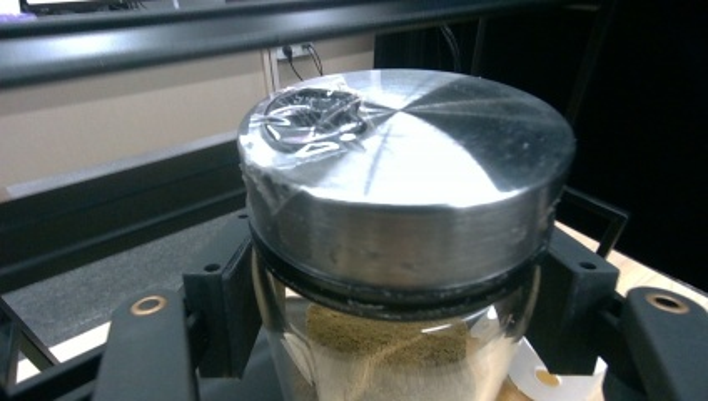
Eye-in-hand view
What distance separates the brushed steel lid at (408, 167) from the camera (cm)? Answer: 5.7cm.
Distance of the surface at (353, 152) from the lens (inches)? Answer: Approximately 2.4in.
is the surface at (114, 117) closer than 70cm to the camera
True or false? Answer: False
